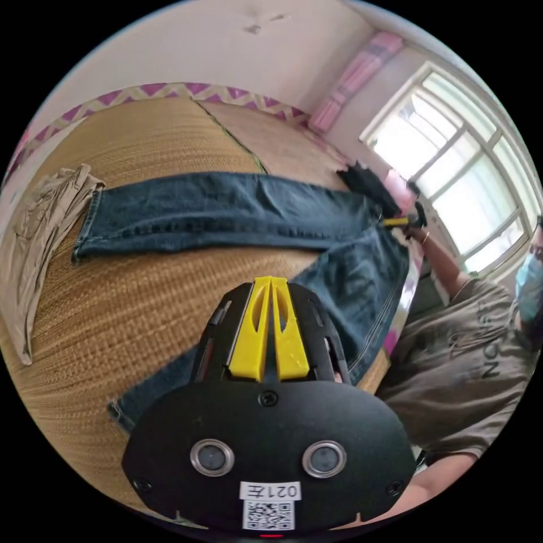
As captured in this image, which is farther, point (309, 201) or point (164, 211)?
point (309, 201)

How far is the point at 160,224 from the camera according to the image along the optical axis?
239 millimetres

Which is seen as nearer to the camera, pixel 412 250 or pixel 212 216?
pixel 212 216

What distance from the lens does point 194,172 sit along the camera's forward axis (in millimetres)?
350

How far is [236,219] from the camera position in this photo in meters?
0.317

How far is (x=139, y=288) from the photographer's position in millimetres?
192

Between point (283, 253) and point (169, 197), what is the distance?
11.00 inches

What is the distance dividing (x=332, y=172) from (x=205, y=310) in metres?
1.105

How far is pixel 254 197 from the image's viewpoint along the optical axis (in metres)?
0.387

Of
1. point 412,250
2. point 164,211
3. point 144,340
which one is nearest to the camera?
point 144,340

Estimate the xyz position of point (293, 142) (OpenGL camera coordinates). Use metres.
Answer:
(0.141, 0.970, -0.910)

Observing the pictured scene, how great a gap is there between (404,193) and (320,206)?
4.223ft

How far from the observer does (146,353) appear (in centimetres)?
16.2

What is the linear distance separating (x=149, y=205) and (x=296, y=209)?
1.236 feet

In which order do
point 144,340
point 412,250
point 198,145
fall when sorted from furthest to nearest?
point 412,250 > point 198,145 > point 144,340

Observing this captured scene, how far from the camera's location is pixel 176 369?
6.72 inches

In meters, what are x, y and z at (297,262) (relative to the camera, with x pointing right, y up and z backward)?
(0.054, 0.033, -0.360)

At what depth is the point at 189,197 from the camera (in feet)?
0.964

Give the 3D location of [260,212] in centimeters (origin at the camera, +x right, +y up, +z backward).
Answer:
(-3.3, 15.3, -36.5)

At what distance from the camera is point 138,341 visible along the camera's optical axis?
16.2 centimetres

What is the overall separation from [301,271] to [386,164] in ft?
6.872

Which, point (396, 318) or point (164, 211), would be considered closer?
point (164, 211)

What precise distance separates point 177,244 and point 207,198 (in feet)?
0.454
